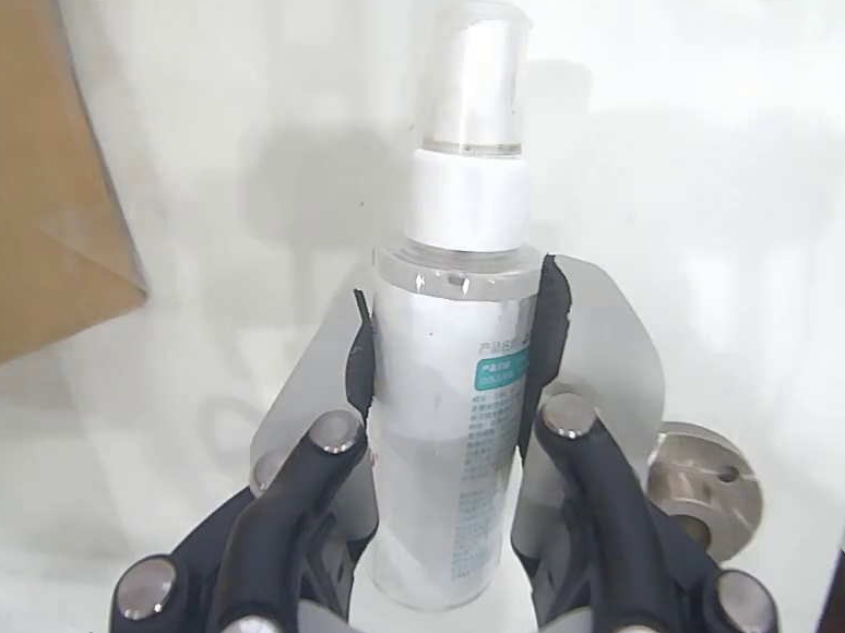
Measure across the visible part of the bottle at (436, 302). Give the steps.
Real size ~ 3.5 cm
Endpoints: (374, 294), (532, 316)
Size in pixels = sqrt((532 - 374)**2 + (316 - 294)**2) = 160 px
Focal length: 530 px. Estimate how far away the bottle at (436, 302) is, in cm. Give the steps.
Depth = focal length * real size / size in pixels = 530 * 3.5 / 160 = 11.6 cm
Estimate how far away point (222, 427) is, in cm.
22.3
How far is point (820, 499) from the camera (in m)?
0.167
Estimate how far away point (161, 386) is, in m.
0.225
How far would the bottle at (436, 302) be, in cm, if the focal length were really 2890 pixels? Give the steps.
Depth = focal length * real size / size in pixels = 2890 * 3.5 / 160 = 63.2 cm
